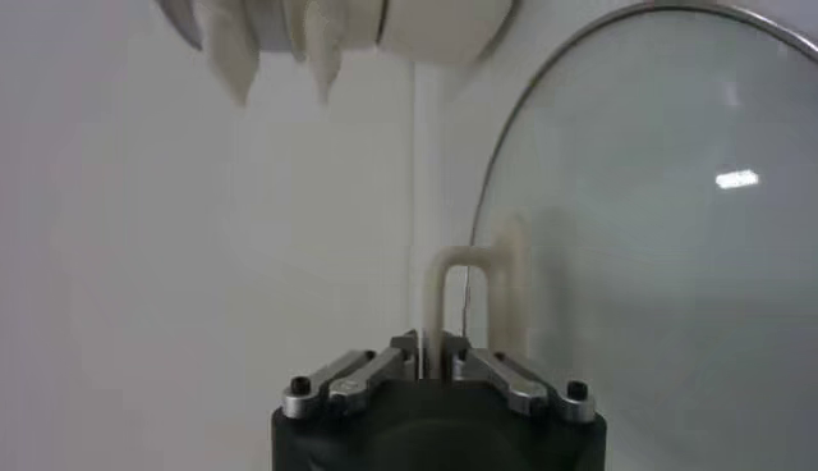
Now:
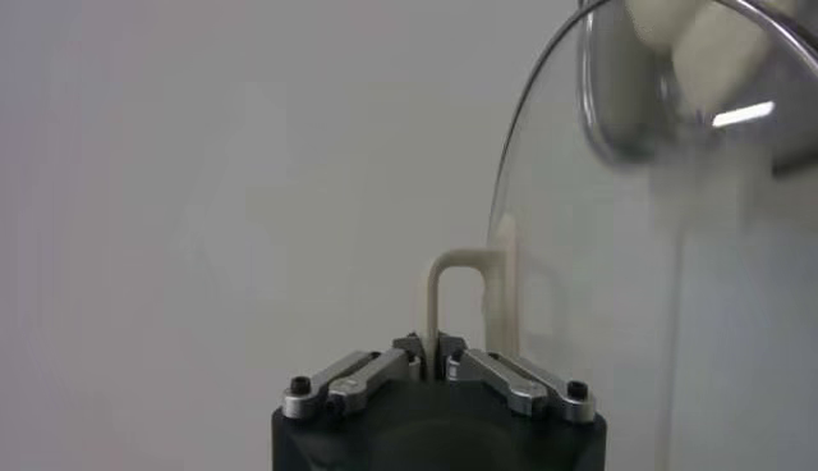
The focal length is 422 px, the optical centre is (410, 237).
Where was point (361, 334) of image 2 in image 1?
[98, 290]
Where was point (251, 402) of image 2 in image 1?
out of view
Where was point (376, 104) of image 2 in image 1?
[109, 52]
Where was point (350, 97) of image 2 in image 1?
[79, 45]
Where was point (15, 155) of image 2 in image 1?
out of view
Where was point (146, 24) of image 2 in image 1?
out of view
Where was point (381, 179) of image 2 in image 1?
[117, 129]
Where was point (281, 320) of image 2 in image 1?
[0, 283]
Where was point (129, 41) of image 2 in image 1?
out of view
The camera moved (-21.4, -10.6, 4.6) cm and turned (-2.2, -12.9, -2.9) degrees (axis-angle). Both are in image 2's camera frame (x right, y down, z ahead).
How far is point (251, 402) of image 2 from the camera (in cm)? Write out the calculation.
In image 1: out of view, so can't triangulate
Estimated depth ≈ 60.4 cm
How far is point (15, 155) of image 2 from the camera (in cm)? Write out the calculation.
In image 1: out of view, so can't triangulate
Estimated depth ≈ 62.1 cm
